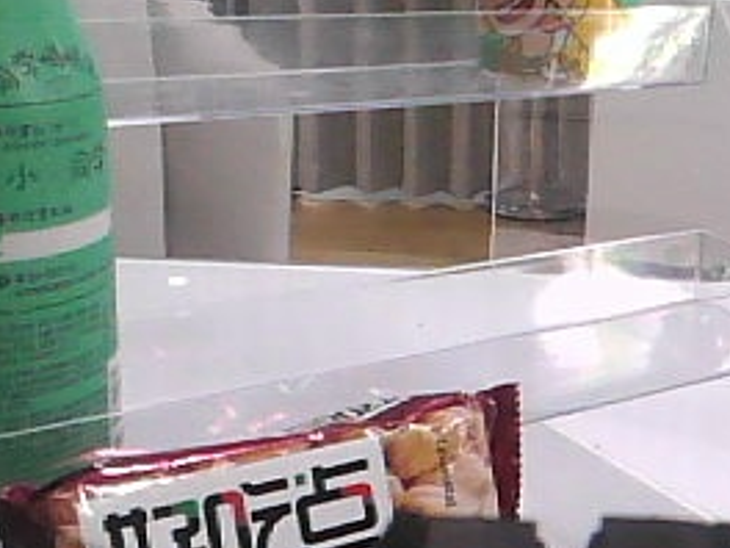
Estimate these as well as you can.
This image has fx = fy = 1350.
> Which object lies further away from the lens, pixel (12, 305) or pixel (239, 106)? Reply in plain English.
I'd go with pixel (239, 106).
> For this photo, is pixel (435, 527) or pixel (64, 530) closer to the camera? Reply in plain English.
Pixel (435, 527), I think.
> What's the range from the camera to pixel (557, 469)? Reply in plain English.
I'd say 636 mm.
> the depth at pixel (103, 518)? Reply in plain English.
Estimated at 333 mm.
> How far off is pixel (181, 37) from whoever took this picture? Reply in plain English.
That's 442 mm.
